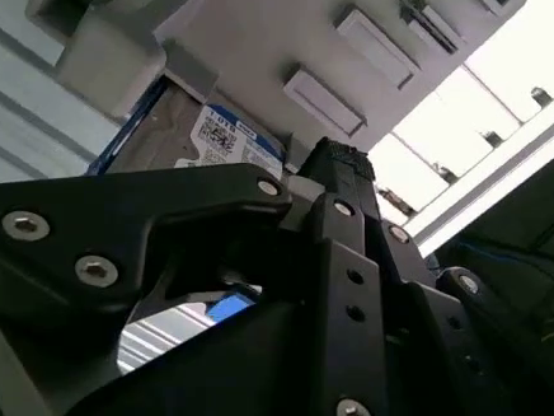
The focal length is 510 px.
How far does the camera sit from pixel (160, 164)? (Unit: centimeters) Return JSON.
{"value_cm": 22.9}
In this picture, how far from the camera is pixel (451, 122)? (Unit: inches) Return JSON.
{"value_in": 13.2}
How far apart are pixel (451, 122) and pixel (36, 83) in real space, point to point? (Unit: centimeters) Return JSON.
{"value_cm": 27.9}
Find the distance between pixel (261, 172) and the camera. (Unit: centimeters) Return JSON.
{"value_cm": 11.6}
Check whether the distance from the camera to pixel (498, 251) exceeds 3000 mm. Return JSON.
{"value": false}
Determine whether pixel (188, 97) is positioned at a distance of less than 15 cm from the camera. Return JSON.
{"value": false}
